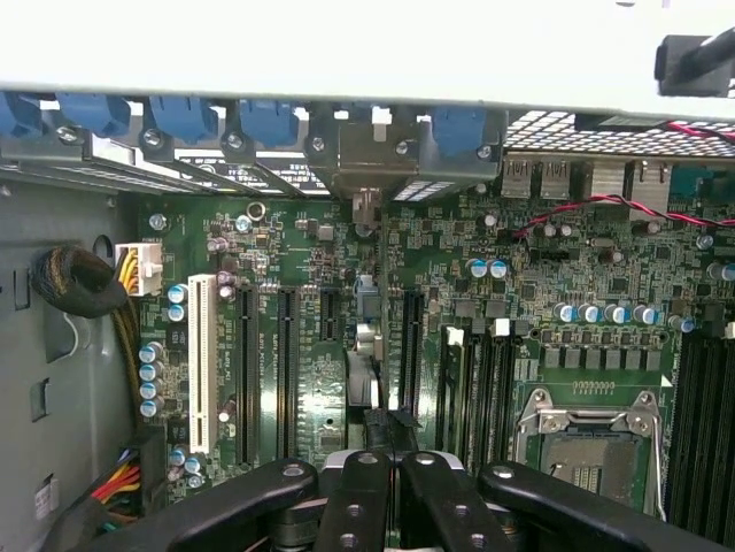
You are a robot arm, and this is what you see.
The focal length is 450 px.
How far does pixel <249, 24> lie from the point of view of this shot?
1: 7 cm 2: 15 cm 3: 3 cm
1
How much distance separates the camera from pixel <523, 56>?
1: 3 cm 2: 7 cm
2
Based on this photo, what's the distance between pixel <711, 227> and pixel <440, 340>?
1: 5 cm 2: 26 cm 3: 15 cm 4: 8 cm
3
